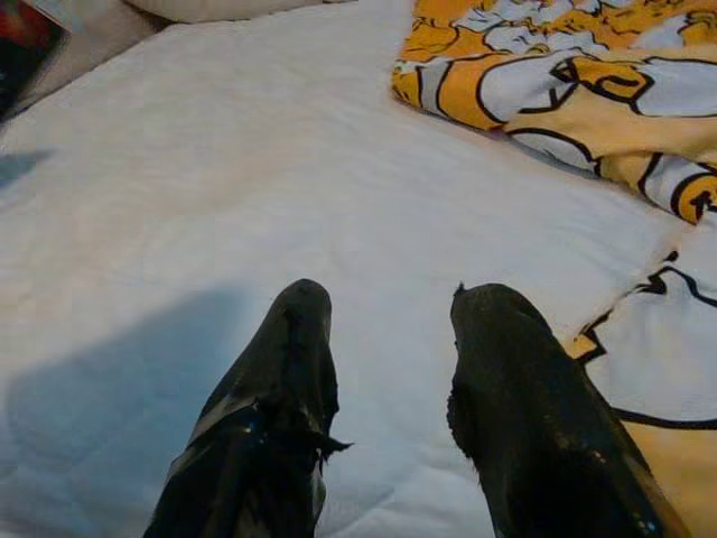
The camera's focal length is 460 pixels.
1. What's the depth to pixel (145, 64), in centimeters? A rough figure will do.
Roughly 93 cm from the viewpoint.
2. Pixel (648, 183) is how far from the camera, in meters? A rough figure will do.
0.34 m.
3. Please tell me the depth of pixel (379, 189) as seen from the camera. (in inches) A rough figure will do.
About 17 in.
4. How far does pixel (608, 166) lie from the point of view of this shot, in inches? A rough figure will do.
That's 14 in.
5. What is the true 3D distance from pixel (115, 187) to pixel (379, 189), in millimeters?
It's about 317 mm.
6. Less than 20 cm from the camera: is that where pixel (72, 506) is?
No.
